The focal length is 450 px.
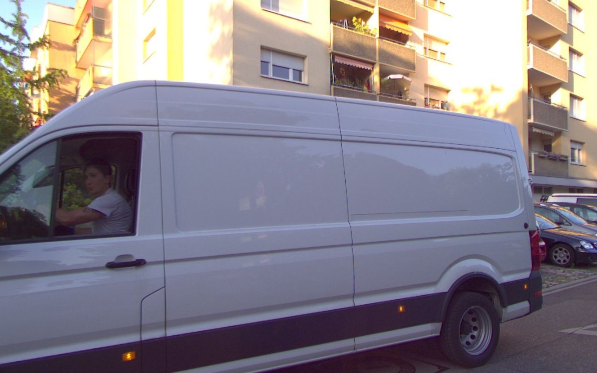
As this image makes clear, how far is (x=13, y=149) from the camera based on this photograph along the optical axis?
108 inches

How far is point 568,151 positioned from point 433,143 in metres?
26.2

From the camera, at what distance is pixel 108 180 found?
3.34 meters

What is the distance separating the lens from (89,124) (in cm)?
303

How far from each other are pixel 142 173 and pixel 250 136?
901mm

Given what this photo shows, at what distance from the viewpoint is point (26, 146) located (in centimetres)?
283

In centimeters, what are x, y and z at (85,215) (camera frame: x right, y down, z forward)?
(-151, 20, 315)

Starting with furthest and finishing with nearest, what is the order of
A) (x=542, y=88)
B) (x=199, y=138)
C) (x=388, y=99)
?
(x=542, y=88)
(x=388, y=99)
(x=199, y=138)

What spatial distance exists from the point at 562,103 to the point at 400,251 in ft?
88.5

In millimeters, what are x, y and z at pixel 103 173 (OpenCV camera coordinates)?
(-1439, -91, 3284)

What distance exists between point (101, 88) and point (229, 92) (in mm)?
950

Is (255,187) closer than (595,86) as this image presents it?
Yes

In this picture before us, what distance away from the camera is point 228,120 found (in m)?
3.53

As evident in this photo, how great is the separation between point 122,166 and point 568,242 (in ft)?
40.3

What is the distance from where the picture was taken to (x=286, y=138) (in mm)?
3759

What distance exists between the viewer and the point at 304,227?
3633mm

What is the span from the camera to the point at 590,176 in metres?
26.7

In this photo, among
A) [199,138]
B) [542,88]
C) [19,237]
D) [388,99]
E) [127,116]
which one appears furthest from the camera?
[542,88]

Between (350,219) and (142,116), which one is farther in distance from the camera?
(350,219)

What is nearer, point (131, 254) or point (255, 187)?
point (131, 254)

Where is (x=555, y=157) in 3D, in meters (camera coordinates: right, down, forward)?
(13.95, -1.52, 24.41)

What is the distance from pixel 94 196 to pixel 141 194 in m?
0.39

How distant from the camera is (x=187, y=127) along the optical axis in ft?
11.0
